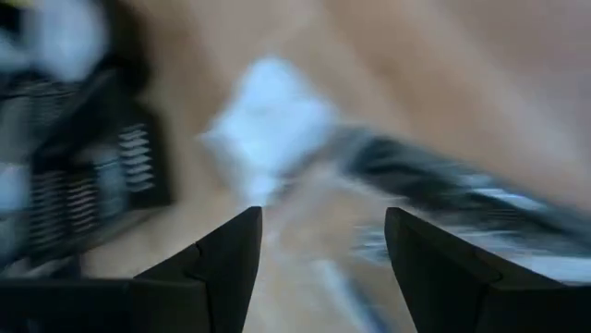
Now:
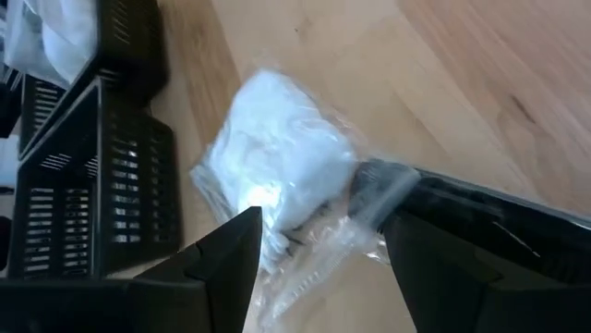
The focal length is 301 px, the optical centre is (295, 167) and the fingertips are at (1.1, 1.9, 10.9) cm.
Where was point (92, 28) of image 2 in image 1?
[101, 35]
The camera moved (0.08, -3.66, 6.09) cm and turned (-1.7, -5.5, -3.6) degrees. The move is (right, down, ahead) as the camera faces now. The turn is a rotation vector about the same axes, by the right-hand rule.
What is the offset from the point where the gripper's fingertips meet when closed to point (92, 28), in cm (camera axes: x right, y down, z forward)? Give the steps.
Match in image 1: (101, 35)
Lens distortion: small
Corrected for the turn = (101, 35) rotated by (1.7, 5.5, 3.6) degrees = (146, 21)
Disparity in x = 146 - 92 = 54 px
Pixels from centre = 146 - 295 = -149 px
Depth = (focal length × move right - pixels from centre × move ahead) / disparity = (301 × 0.08 - (-149) × 6.09) / 54 = (24.08 - (-907.41)) / 54 = 931.49 / 54 = 17.2 cm
Right of the camera ≈ -11.7 cm
Down from the camera ≈ -8.1 cm
Offset = (right, down, depth) - fingertips = (-11.7, -8.1, 17.2) - (1.1, 1.9, 10.9) = (-12.8, -10.0, 6.3) cm
If I closed now, would that point be between the fingertips? no
